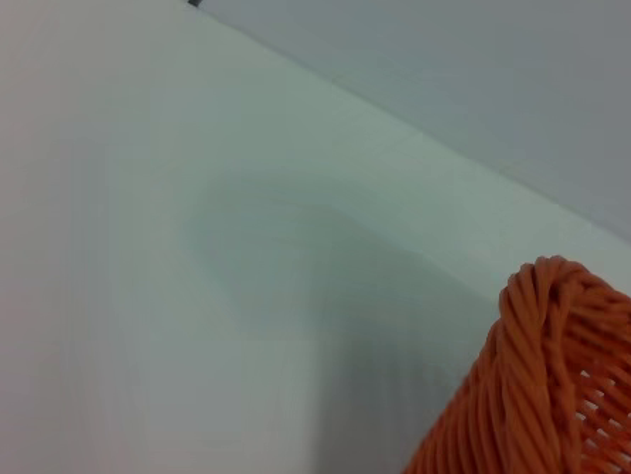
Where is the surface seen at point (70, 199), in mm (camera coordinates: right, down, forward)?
(-79, -12, 281)

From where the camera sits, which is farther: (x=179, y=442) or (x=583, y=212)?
(x=583, y=212)

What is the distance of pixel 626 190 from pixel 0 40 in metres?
0.338

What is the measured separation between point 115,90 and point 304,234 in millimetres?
91

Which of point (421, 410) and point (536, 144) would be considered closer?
point (421, 410)

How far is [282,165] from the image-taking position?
0.358 meters

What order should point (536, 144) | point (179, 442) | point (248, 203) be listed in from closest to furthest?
point (179, 442) → point (248, 203) → point (536, 144)

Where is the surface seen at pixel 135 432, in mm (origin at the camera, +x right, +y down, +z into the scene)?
(-52, 57, 252)

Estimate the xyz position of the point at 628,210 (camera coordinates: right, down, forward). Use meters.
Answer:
(0.179, -0.015, 0.496)

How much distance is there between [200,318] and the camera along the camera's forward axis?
0.947 feet

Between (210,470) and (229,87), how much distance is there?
0.167 m

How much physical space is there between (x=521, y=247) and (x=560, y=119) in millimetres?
68

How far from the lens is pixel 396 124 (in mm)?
433

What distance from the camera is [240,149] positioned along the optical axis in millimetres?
346

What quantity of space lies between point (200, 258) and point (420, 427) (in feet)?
0.347

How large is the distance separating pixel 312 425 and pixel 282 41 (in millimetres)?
182

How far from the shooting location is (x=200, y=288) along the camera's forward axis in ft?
0.969

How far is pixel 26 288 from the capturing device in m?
0.254

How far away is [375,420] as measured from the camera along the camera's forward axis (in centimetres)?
31.5

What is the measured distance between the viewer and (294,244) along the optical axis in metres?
0.337

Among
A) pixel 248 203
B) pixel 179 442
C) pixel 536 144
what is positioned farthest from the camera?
pixel 536 144

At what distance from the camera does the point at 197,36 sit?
367 millimetres

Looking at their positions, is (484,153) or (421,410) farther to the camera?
(484,153)
